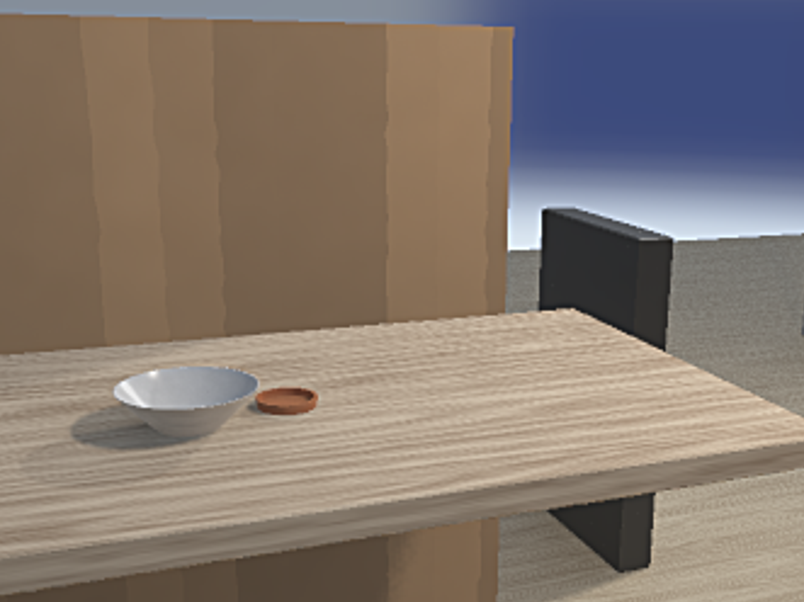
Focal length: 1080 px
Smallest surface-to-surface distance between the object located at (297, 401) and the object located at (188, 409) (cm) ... 2.3 centimeters
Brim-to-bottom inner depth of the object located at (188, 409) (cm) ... 3.1 centimeters
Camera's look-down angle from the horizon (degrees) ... 13 degrees
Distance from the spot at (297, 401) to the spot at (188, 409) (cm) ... 15.0 centimeters
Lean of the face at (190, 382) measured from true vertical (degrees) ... 42 degrees
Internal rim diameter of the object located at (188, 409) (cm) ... 12.3 centimeters
